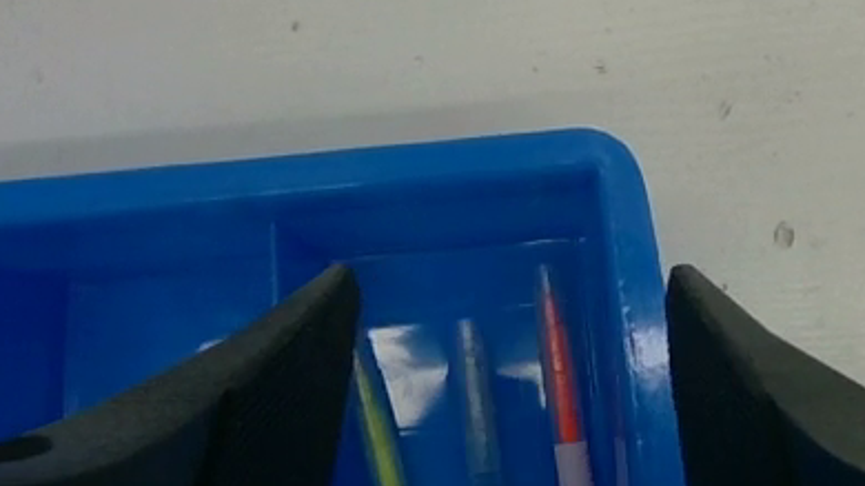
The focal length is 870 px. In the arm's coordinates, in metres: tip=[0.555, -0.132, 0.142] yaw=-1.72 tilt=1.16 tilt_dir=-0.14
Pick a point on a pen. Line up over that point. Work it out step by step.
Pen: pixel (375, 413)
Spot straight below the gripper: (517, 390)
Gap right in the image ~ -0.042 m
Gap up in the image ~ -0.007 m
Image right, in the arm's axes = (cos(yaw), sin(yaw)) = (cos(-1.72), sin(-1.72)) = (-0.149, -0.989)
Image up, in the arm's axes = (-sin(yaw), cos(yaw)) = (0.989, -0.149)
Move = gap right * image right + gap up * image up = -0.042 * (-0.149, -0.989) + (-0.007) * (0.989, -0.149) = (-0.001, 0.043) m
Target = tip + move = (0.555, -0.132) + (-0.001, 0.043) = (0.554, -0.089) m
Length of the move = sqrt((-0.001)**2 + 0.043**2) = 0.043 m
Lined up already (within 0.02 m)? 0.043 >= 0.02, so no
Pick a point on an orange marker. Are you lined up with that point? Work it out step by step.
Orange marker: pixel (573, 462)
Spot straight below the gripper: (517, 390)
Gap right in the image ~ 0.016 m
Gap up in the image ~ -0.021 m
Image right, in the arm's axes = (cos(yaw), sin(yaw)) = (cos(-1.72), sin(-1.72)) = (-0.149, -0.989)
Image up, in the arm's axes = (-sin(yaw), cos(yaw)) = (0.989, -0.149)
Move = gap right * image right + gap up * image up = 0.016 * (-0.149, -0.989) + (-0.021) * (0.989, -0.149) = (-0.023, -0.013) m
Target = tip + move = (0.555, -0.132) + (-0.023, -0.013) = (0.532, -0.145) m
Length of the move = sqrt((-0.023)**2 + (-0.013)**2) = 0.026 m
Lined up (within 0.02 m)? 0.026 >= 0.02, so no
